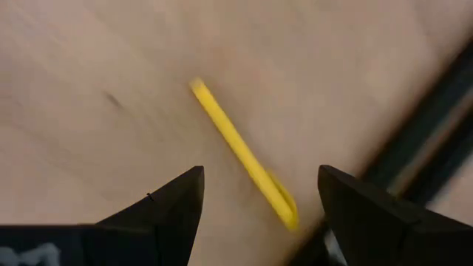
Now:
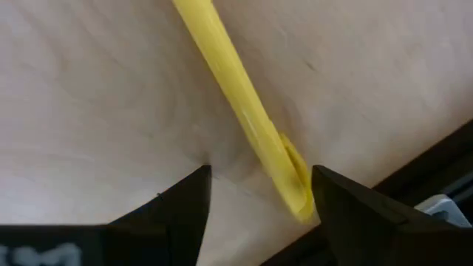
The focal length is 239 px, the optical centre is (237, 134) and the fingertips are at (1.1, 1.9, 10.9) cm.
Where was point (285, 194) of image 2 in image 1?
[278, 209]
